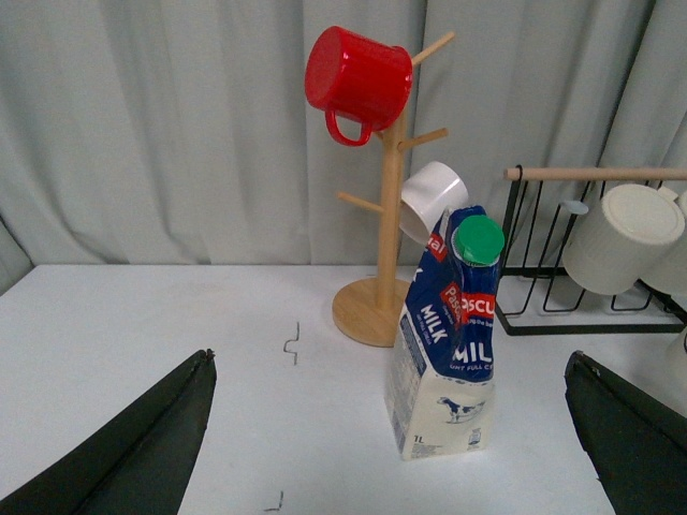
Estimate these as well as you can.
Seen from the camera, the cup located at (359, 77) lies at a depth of 32.8 centimeters.
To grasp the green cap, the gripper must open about 3.0 centimeters.
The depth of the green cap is 26.4 centimeters.
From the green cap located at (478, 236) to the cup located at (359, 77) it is 15.8 centimeters.
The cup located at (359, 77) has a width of 8.8 centimeters.
